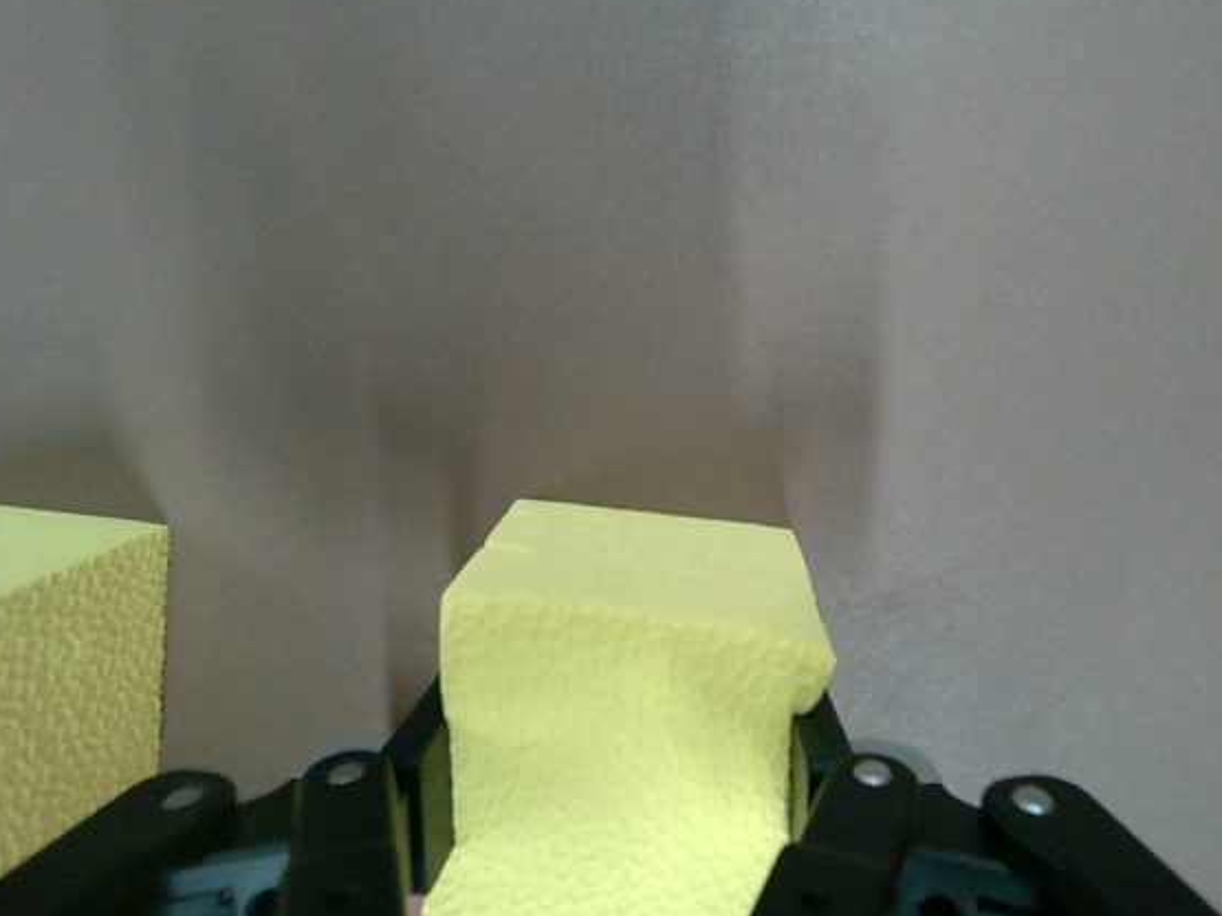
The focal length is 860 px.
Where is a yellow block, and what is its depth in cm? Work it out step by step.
Pixel: (637, 652)
Edges: (446, 709), (789, 729)
Span in pixels = √((789 − 446)² + (729 − 709)²) = 344 px
True span ≈ 5.2 cm
Depth = focal length × true span / span in pixels = 860 × 5.2 / 344 = 13.0 cm
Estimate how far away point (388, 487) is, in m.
0.19
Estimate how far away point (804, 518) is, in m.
0.18
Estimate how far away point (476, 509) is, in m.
0.19
